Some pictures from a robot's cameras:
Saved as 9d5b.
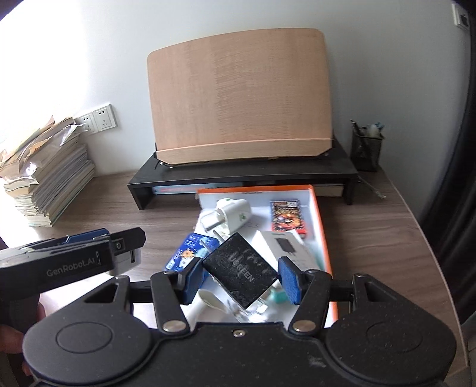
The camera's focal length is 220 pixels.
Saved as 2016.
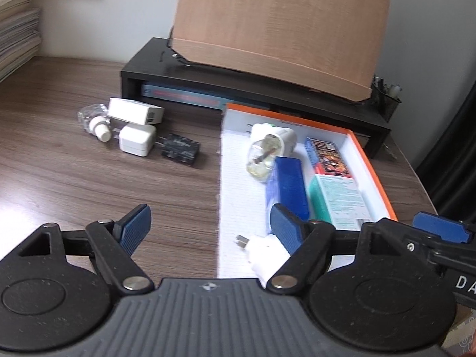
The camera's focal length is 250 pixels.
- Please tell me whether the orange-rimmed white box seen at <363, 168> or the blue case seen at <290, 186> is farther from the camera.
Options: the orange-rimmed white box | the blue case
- the orange-rimmed white box
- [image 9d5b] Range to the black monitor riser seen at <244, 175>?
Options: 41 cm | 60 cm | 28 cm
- 41 cm
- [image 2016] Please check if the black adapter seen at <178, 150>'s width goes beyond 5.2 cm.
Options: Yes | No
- No
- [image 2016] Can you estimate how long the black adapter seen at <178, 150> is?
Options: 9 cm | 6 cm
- 6 cm
